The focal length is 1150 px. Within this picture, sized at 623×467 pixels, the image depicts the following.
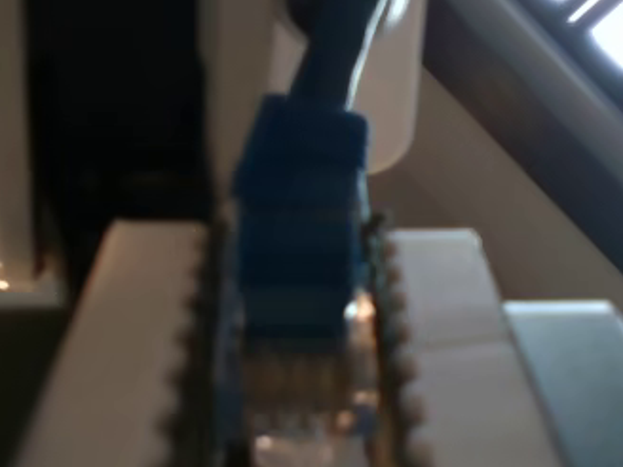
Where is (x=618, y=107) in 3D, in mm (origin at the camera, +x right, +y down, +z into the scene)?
(688, -283, 2614)

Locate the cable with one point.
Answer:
[301,234]

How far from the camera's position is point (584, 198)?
2.627 metres

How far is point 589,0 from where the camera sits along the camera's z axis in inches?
101.92

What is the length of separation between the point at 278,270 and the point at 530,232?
2622 millimetres

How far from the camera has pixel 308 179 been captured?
128mm

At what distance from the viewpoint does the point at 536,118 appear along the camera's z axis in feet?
8.499

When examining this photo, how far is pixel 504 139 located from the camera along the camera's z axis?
264.2cm

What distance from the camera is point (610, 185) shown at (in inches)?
101.96

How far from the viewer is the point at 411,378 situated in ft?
0.313

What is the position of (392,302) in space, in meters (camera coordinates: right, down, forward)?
(0.008, 0.007, 0.109)

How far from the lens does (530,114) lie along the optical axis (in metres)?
2.592
